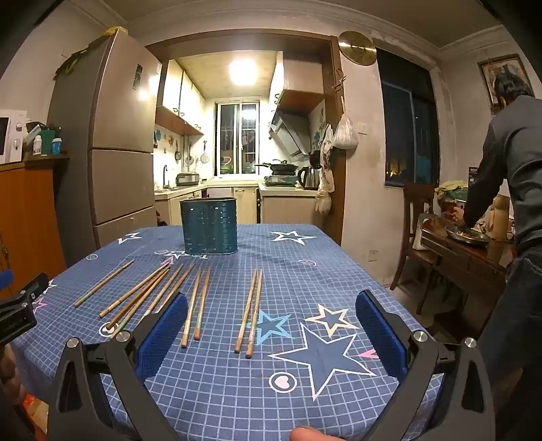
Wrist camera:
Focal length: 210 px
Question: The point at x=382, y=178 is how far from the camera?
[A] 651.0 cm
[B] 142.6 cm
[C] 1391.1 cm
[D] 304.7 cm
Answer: [B]

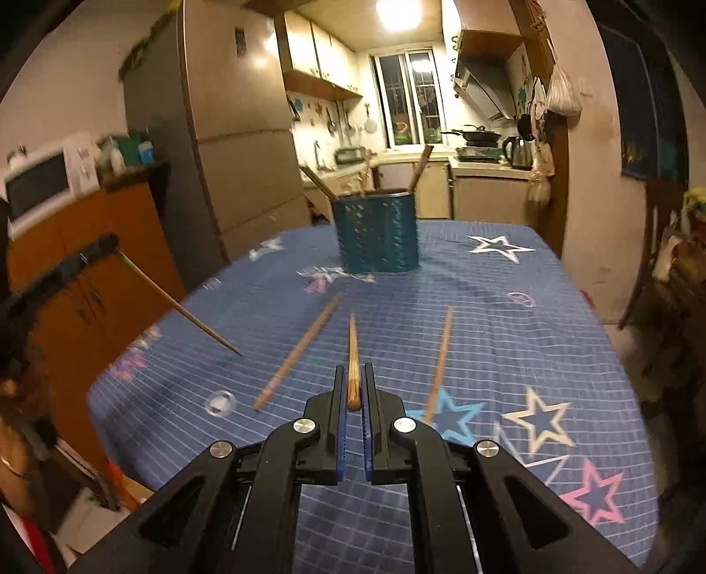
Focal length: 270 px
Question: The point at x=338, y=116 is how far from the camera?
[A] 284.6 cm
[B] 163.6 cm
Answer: [A]

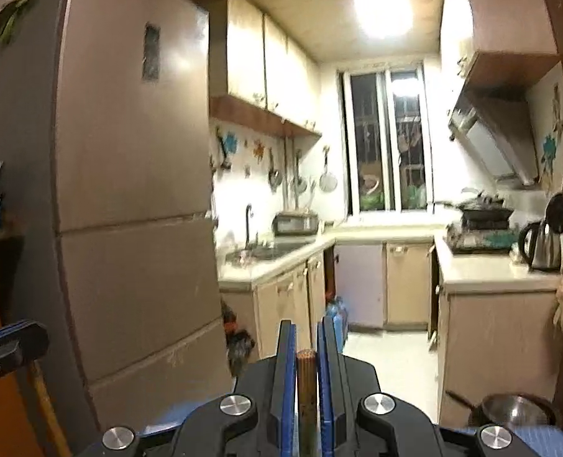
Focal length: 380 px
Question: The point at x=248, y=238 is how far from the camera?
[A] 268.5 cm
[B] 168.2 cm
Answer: [A]

